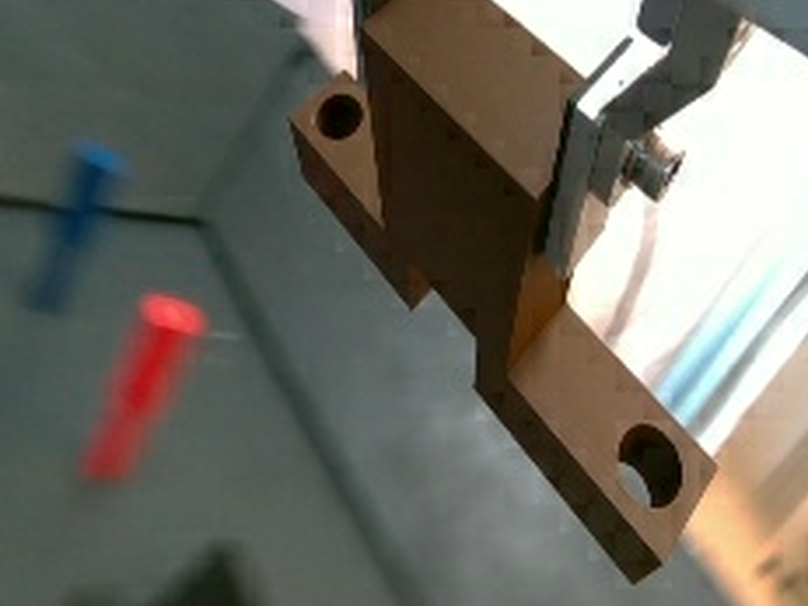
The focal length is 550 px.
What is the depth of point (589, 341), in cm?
18.6
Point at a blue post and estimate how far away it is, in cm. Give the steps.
Location: (99, 169)
Edge pixels: (56, 305), (103, 147)
Apparent size = sqrt((103 - 56)**2 + (305 - 147)**2) = 165 px
Physical size ~ 10.7 cm
Distance from the camera = focal length * physical size / apparent size = 550 * 10.7 / 165 = 35.7 cm
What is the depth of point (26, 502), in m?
0.296
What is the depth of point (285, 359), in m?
0.506
